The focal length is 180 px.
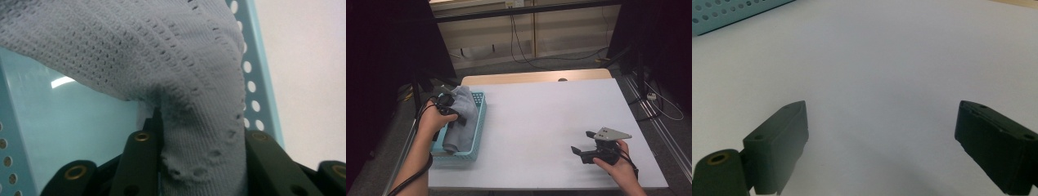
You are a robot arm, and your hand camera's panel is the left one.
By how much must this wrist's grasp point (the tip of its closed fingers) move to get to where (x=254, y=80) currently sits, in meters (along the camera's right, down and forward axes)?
(0.050, -0.020, 0.014)

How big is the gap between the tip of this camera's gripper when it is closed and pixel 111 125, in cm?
10.0

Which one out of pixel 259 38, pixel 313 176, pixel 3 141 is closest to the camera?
pixel 313 176

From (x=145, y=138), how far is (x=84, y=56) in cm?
4.6

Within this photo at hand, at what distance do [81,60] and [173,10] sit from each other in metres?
0.047

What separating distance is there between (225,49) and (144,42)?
3.4 cm

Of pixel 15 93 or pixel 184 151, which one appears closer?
pixel 184 151

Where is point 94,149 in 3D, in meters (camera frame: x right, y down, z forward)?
(-0.079, 0.052, 0.177)

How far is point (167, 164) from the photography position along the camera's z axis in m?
0.070

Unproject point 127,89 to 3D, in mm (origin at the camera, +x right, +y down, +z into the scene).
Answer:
(-21, -4, 83)

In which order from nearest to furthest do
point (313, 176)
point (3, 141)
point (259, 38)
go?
1. point (313, 176)
2. point (3, 141)
3. point (259, 38)

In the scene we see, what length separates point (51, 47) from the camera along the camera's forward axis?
79 mm

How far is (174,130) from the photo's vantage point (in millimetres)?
72

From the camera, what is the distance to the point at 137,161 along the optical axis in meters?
0.061

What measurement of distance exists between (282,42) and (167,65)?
0.696 feet

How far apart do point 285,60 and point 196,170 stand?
0.218m

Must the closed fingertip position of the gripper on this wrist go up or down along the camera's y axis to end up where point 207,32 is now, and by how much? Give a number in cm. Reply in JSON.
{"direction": "up", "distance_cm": 3.5}

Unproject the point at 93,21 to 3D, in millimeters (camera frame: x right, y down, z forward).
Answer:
(-35, -33, 77)

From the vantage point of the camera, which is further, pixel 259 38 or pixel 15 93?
pixel 259 38

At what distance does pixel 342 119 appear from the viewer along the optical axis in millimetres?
243

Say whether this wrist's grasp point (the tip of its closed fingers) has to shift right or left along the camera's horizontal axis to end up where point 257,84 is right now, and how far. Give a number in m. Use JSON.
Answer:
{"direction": "right", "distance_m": 0.051}

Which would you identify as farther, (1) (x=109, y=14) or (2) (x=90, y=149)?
(2) (x=90, y=149)

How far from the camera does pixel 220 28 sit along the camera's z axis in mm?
76

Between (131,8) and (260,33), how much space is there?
0.189 metres

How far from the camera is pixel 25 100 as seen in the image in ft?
0.538

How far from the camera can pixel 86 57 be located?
0.080m

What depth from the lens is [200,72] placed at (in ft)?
0.227
